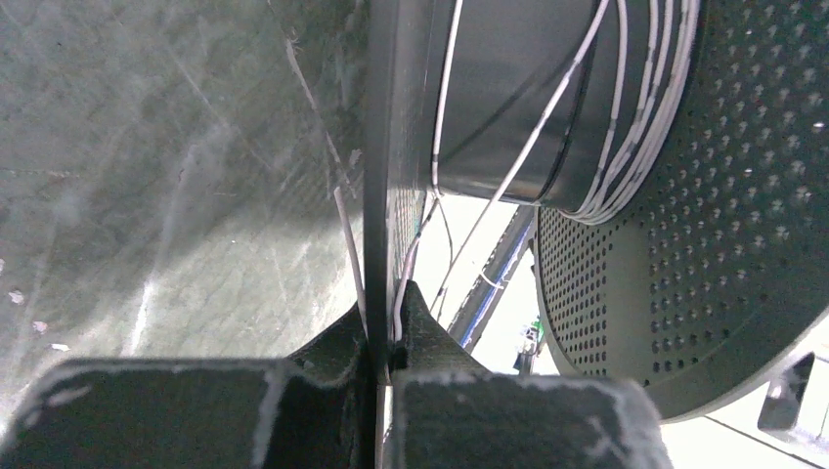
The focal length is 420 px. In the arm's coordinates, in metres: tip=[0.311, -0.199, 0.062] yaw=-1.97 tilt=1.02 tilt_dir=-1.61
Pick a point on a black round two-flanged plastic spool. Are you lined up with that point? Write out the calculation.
Black round two-flanged plastic spool: pixel (683, 287)
Spot straight below the gripper: (286, 237)
Error right in the image ≈ 0.080 m
Error up in the image ≈ -0.015 m
Image right, in the arm's axes = (cos(yaw), sin(yaw)) = (cos(-1.97), sin(-1.97)) = (-0.389, -0.921)
Image up, in the arm's axes = (-sin(yaw), cos(yaw)) = (0.921, -0.389)
Move = error right * image right + error up * image up = 0.080 * (-0.389, -0.921) + (-0.015) * (0.921, -0.389) = (-0.045, -0.068) m
Goal = tip + move = (0.311, -0.199) + (-0.045, -0.068) = (0.266, -0.267) m
Length of the move = sqrt((-0.045)^2 + (-0.068)^2) = 0.082 m
Lined up (within 0.02 m)? 0.082 >= 0.02, so no
